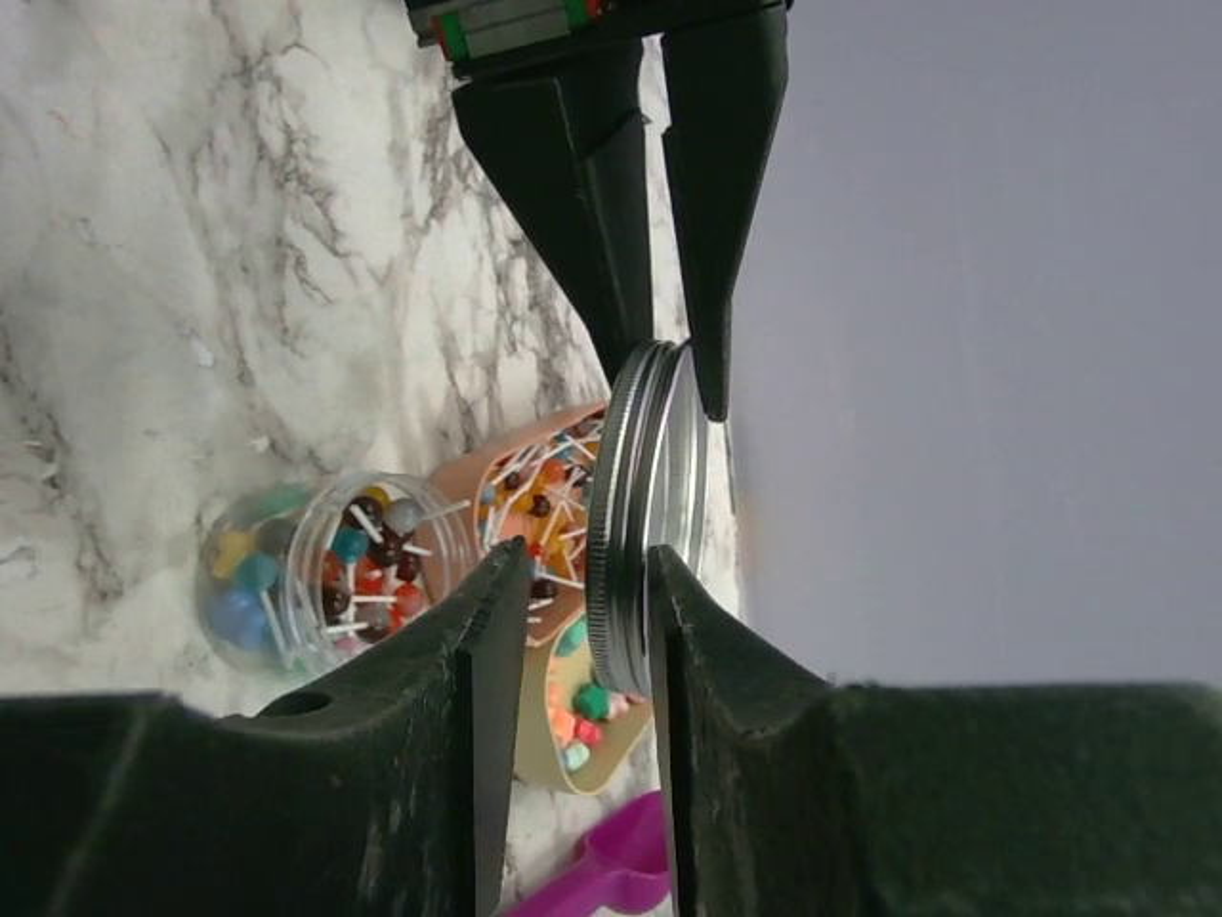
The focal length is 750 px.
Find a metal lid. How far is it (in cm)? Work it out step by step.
Location: (652, 469)
Edges: (634, 691), (659, 343)
Size in the image = √((659 − 634)² + (691 − 343)²) = 349 px
True size ≈ 7.4 cm
Depth = focal length × true size / size in the image = 750 × 7.4 / 349 = 15.9 cm
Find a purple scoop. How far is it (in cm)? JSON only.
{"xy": [621, 870], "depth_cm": 43.6}
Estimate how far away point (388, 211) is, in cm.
38.0
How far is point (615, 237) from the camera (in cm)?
15.5
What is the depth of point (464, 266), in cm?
42.8
